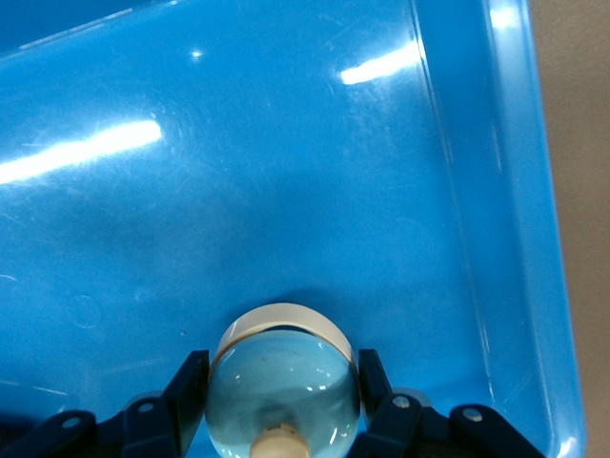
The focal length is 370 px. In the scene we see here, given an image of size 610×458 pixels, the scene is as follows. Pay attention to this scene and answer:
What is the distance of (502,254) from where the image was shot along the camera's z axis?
13.9 centimetres

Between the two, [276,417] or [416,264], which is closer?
[276,417]

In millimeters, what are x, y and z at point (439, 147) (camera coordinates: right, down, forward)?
(53, -33, 147)

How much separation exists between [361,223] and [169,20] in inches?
4.29

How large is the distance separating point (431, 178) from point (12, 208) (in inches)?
7.01

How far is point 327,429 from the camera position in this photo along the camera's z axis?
0.12 m

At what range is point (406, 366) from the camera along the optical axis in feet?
0.57

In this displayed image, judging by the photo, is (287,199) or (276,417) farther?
(287,199)

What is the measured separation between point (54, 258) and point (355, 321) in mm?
138

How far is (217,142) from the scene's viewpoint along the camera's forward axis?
0.15 m

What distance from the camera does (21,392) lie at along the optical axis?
18.1cm

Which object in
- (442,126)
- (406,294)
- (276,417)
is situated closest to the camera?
(276,417)

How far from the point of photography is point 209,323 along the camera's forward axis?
0.17 meters

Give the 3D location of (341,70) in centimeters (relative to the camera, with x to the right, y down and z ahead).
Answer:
(1.3, -6.2, 14.1)

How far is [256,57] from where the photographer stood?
0.463 ft

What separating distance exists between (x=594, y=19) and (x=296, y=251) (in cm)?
14.5

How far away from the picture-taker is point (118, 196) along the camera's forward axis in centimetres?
15.5

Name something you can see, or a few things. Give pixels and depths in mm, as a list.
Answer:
- blue bell [284, 385]: 120 mm
